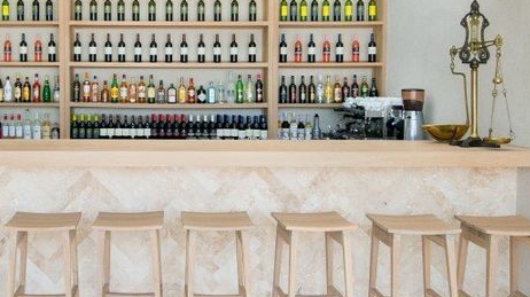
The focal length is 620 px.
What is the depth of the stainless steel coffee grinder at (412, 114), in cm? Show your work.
Endpoints: (412, 88), (412, 141)
True size ~ 31.9 cm
Size in the image = 141 - 88 = 53 px
Depth = focal length * true size / size in the image = 620 * 31.9 / 53 = 373.2 cm
